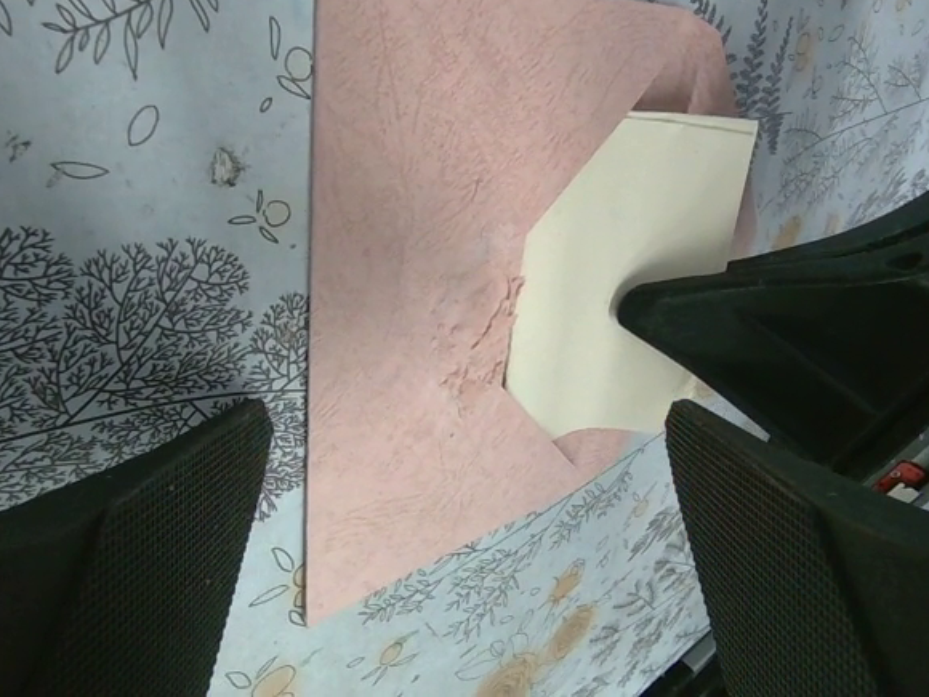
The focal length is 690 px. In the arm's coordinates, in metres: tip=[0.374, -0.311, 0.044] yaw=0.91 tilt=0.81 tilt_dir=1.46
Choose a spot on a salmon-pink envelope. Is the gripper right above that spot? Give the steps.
Salmon-pink envelope: pixel (484, 71)
Going straight down, the gripper lands at: (389, 352)
Error right in the image ≈ 0.029 m
Error up in the image ≈ 0.063 m
Image right, in the arm's axes = (cos(yaw), sin(yaw)) = (cos(0.91), sin(0.91)) = (0.614, 0.790)
Image up, in the arm's axes = (-sin(yaw), cos(yaw)) = (-0.790, 0.614)
Move = error right × image right + error up × image up = 0.029 × (0.614, 0.790) + 0.063 × (-0.790, 0.614) = (-0.032, 0.062) m
Goal = tip + move = (0.374, -0.311) + (-0.032, 0.062) = (0.342, -0.249) m
Length of the move = √((-0.032)² + 0.062²) = 0.070 m
Lined up (within 0.02 m)? 0.070 ≥ 0.02, so no
